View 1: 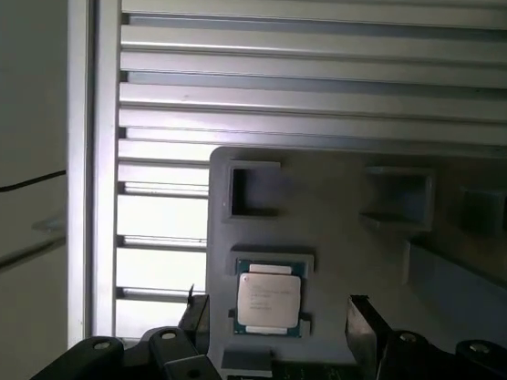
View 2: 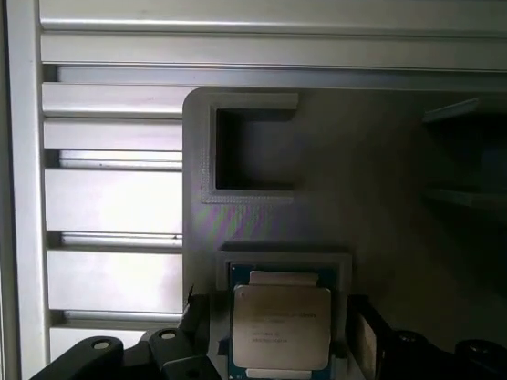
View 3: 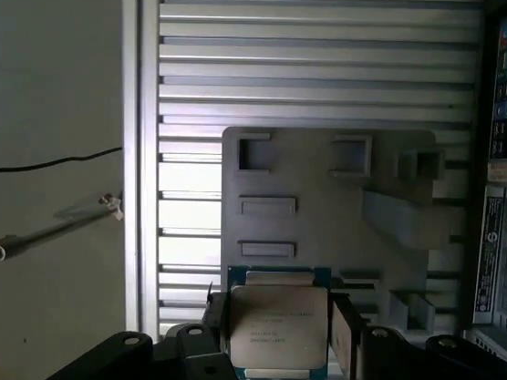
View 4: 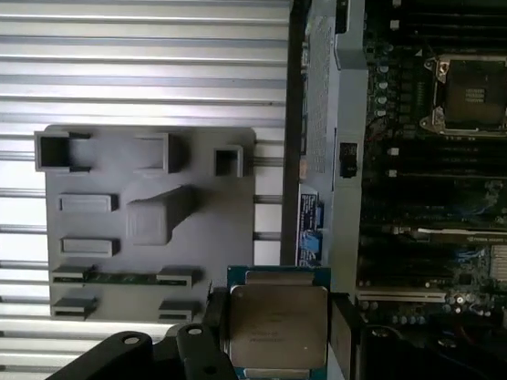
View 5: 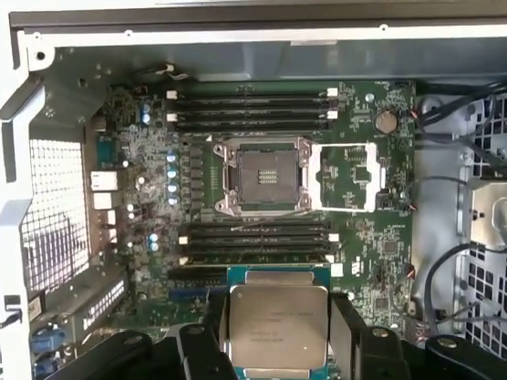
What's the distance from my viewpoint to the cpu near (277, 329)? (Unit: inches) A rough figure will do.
about 6 in
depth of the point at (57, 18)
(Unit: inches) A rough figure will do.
about 8 in
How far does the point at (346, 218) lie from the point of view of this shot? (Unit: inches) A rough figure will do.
about 14 in
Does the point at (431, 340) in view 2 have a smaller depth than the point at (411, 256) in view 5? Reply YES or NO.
YES
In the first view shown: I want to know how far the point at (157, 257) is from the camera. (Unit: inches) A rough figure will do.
about 10 in
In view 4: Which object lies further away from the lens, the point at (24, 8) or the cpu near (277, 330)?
the point at (24, 8)
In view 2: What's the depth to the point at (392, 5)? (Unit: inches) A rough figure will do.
about 6 in
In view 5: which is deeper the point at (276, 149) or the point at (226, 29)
the point at (276, 149)
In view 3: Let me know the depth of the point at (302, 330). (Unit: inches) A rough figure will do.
about 6 in
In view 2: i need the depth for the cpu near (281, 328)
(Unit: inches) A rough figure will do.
about 6 in
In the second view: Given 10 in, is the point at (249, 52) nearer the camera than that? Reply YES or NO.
YES
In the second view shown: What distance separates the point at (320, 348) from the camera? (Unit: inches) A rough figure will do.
about 6 in
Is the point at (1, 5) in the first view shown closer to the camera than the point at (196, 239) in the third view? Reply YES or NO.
NO
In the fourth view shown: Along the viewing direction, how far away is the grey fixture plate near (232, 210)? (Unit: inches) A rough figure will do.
about 15 in
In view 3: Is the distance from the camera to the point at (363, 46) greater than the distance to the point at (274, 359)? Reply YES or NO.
YES
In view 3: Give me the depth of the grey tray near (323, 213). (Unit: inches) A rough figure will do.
about 15 in
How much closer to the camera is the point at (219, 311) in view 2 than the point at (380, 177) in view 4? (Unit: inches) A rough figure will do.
8 in
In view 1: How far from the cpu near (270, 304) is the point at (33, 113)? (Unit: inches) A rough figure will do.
about 45 in
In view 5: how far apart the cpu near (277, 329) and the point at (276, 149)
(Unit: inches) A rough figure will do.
about 8 in
